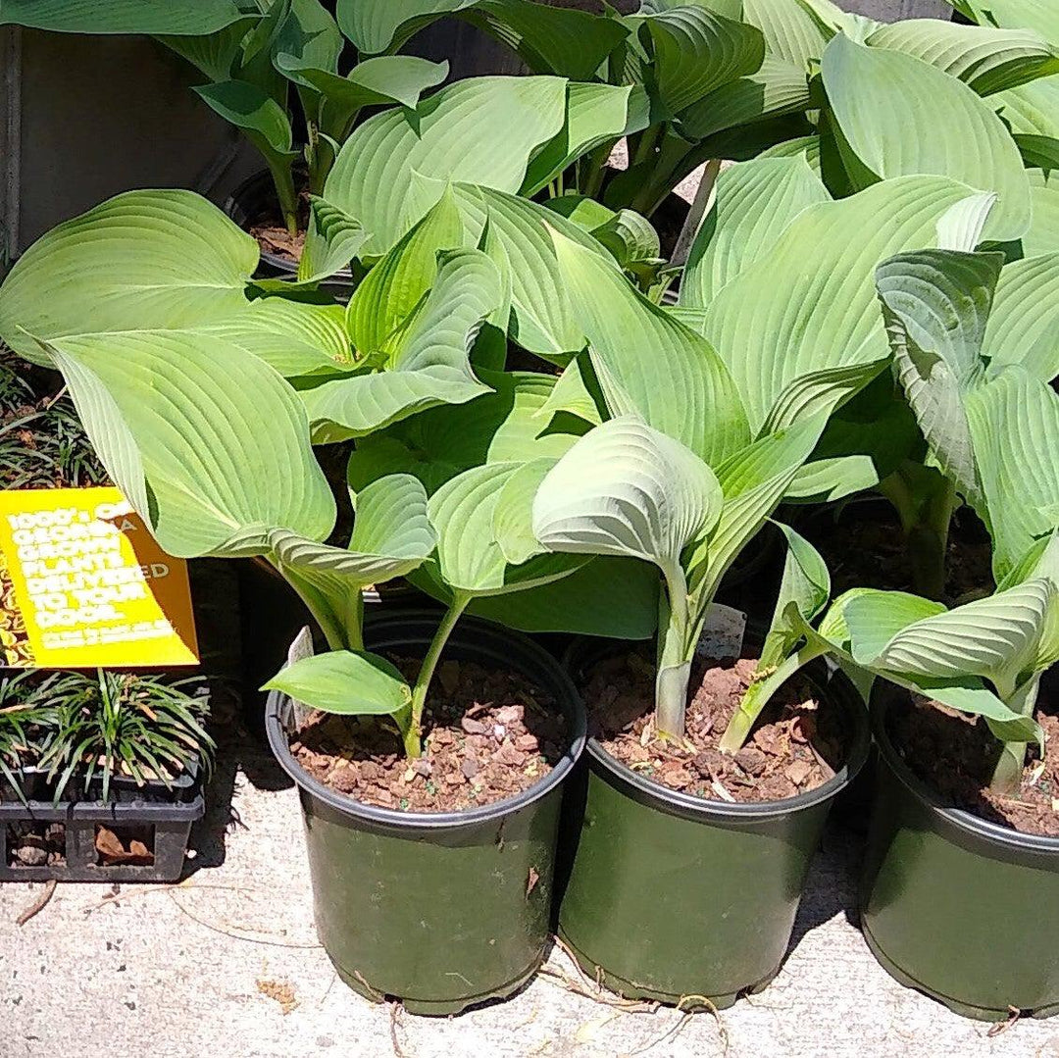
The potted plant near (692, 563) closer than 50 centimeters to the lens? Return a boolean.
False

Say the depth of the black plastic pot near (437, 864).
About 109.3 centimeters

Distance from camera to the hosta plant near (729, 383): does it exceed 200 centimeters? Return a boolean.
False

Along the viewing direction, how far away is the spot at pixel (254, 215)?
About 146.3 centimeters

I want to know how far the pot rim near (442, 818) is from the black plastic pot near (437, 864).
About 4.1 centimeters

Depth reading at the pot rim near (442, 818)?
About 106.3 centimeters

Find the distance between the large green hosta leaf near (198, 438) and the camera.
About 106.7 centimeters

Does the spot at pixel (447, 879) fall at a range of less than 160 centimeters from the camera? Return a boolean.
True

